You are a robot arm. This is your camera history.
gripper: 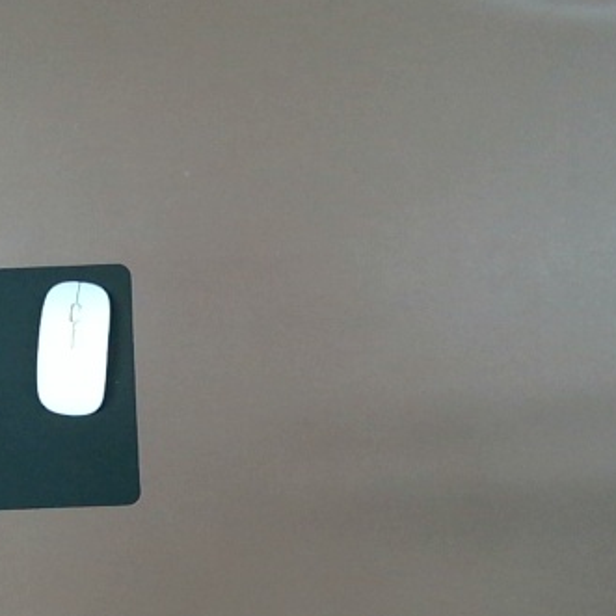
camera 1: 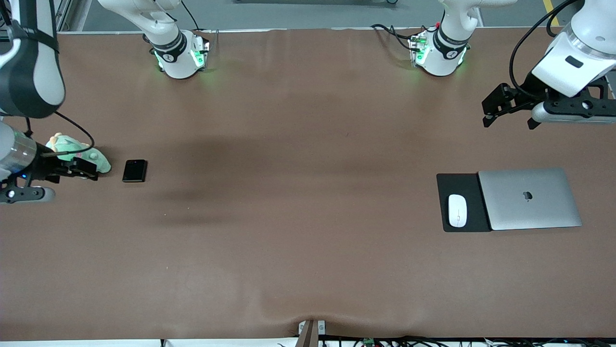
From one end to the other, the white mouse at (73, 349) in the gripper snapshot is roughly 114 mm.
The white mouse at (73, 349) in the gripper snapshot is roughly 60 mm across.
